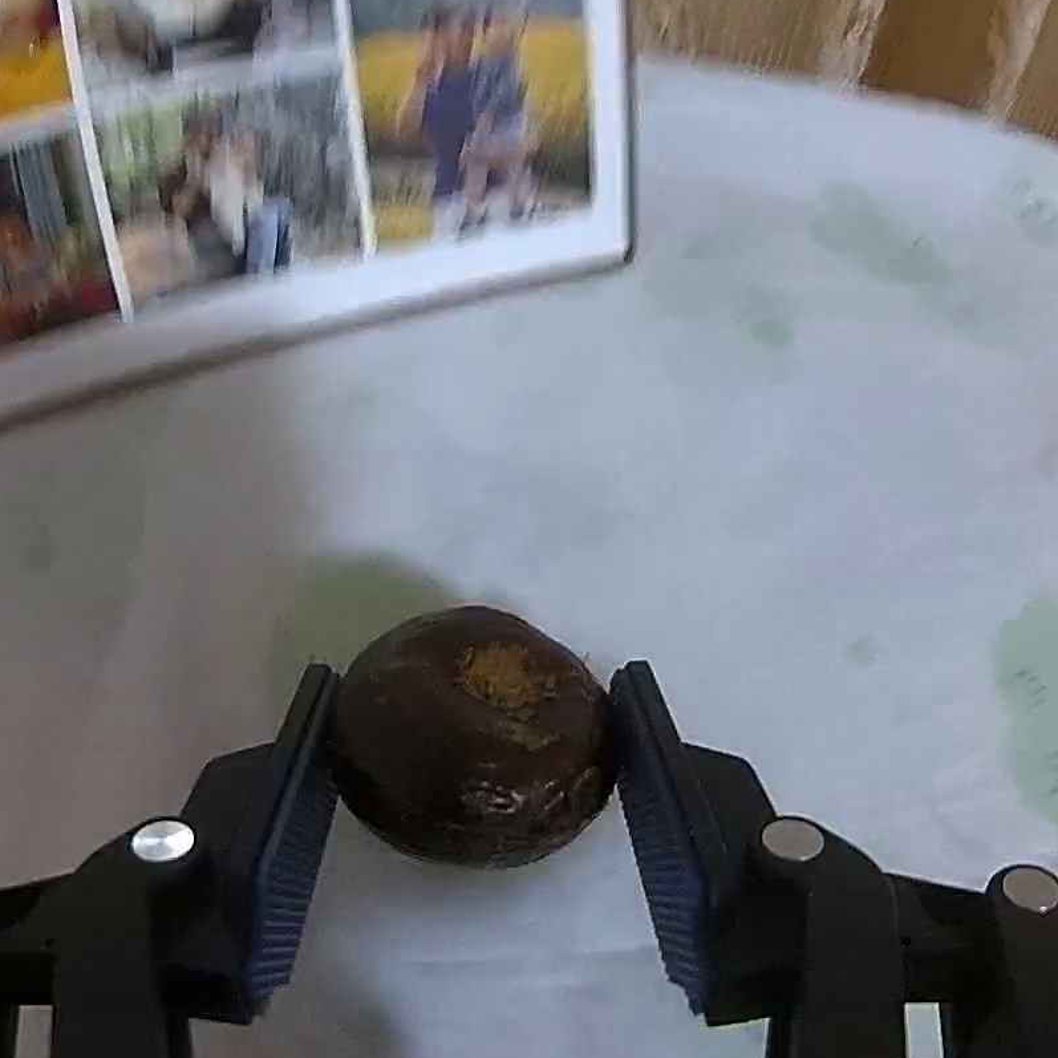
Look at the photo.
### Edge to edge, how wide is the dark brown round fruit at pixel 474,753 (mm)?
Close to 37 mm.

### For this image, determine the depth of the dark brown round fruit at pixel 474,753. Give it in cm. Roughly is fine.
About 10 cm.

